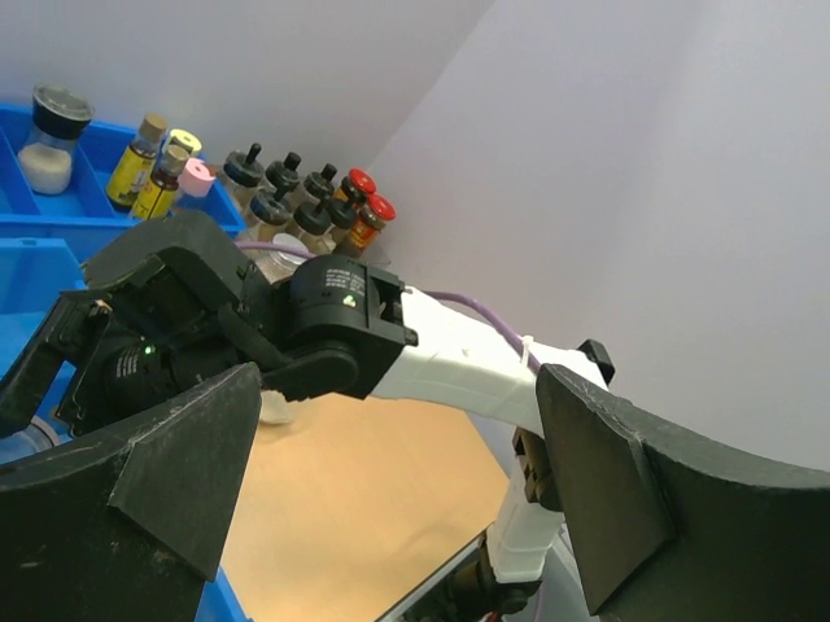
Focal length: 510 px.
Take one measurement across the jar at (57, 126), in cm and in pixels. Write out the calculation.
Real size ~ 13.5 cm
Edges: (41, 193), (66, 90)
Apparent size = sqrt((66 - 41)**2 + (193 - 90)**2) = 106 px
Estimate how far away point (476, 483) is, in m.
0.847
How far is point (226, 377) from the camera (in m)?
0.130
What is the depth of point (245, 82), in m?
0.767
